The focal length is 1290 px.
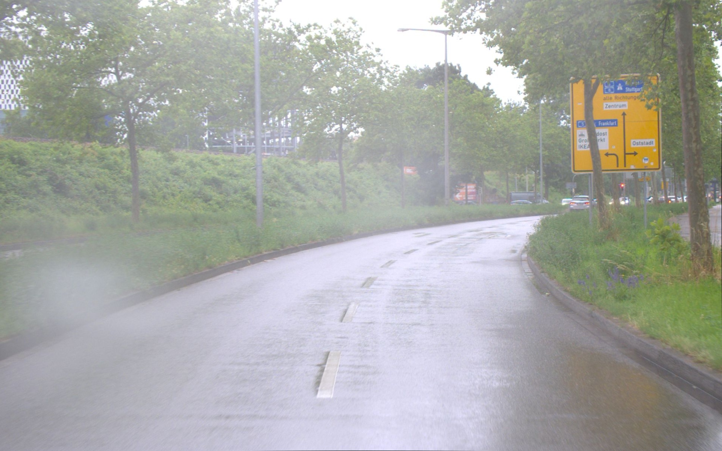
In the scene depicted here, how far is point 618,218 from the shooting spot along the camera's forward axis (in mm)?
33030

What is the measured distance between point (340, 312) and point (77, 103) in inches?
1388

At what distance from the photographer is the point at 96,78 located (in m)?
53.7

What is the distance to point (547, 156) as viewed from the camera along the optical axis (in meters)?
41.9

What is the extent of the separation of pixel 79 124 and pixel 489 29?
22.9 m

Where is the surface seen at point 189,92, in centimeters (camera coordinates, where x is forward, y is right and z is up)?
(5477, -719, 542)

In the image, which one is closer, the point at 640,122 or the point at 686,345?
the point at 686,345

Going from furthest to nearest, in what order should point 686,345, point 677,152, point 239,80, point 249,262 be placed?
point 239,80 → point 677,152 → point 249,262 → point 686,345

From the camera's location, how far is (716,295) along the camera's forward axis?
15393 mm

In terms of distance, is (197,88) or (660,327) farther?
(197,88)

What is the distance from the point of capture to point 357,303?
18.3 m

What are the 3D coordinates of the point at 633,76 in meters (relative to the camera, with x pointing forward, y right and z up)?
(41.31, 8.81, 4.61)

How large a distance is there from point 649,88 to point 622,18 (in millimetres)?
21201

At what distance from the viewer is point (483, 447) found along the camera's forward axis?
7.98m

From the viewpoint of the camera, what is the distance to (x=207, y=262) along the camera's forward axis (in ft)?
75.2

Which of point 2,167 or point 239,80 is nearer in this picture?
point 239,80

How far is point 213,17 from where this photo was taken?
4770 cm

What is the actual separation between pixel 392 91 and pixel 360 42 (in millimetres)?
3750

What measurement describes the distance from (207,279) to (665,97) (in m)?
22.9

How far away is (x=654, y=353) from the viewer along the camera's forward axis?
12623 millimetres

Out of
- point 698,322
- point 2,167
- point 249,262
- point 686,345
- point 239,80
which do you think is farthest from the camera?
point 2,167

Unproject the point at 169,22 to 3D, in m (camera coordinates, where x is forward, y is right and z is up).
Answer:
(48.65, -7.14, 7.45)

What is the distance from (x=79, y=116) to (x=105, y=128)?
122 centimetres
